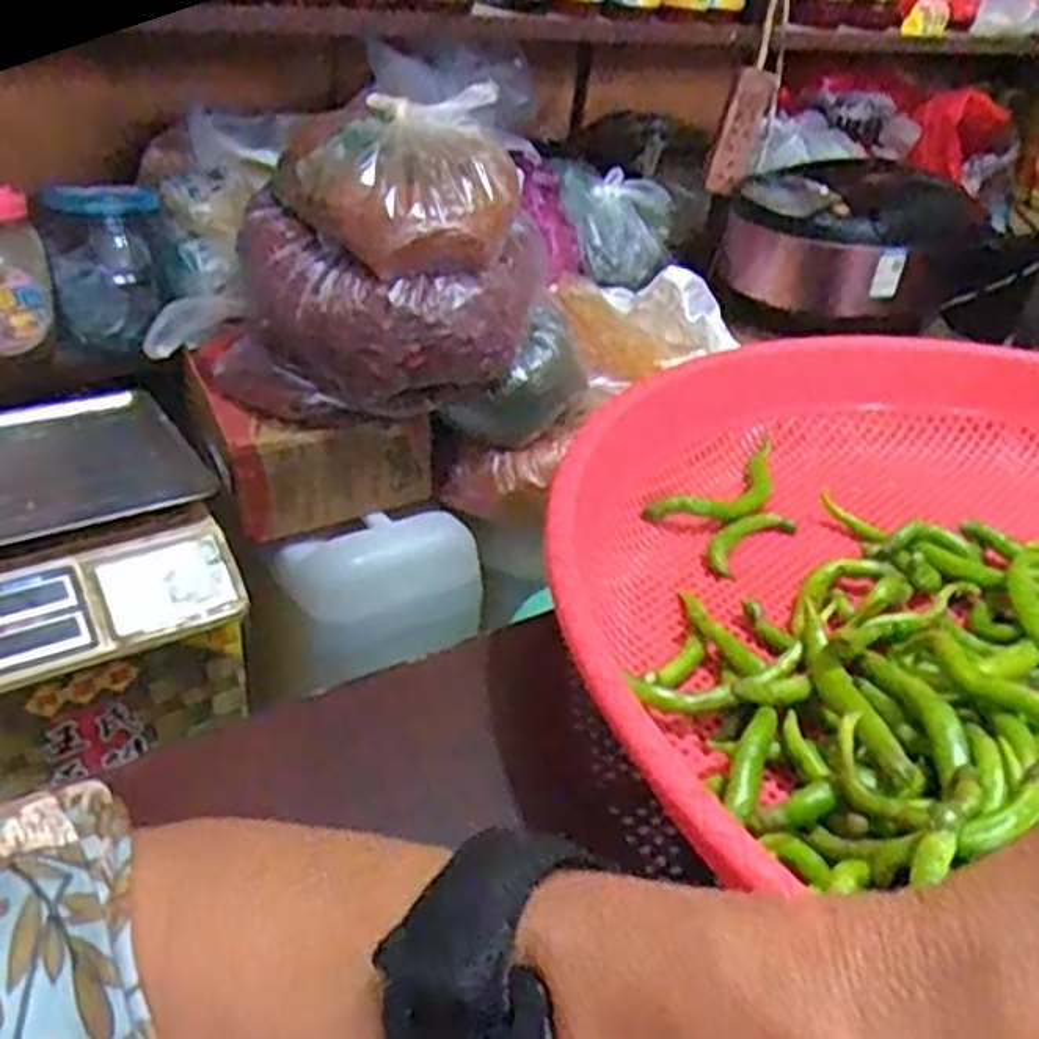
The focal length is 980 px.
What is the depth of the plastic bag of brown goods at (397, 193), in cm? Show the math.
Edges: (274, 181), (520, 181)
True size ≈ 25.6 cm
Size in the image = 520 - 274 = 246 px
Depth = focal length * true size / size in the image = 980 * 25.6 / 246 = 102.0 cm
